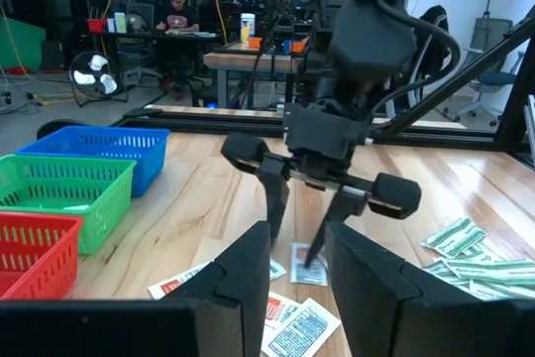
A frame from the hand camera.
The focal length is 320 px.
How far forward of the tool tip is the green bin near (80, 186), along the tool axis in mm? -> 252
Is the green bin further left than the gripper is? -> yes
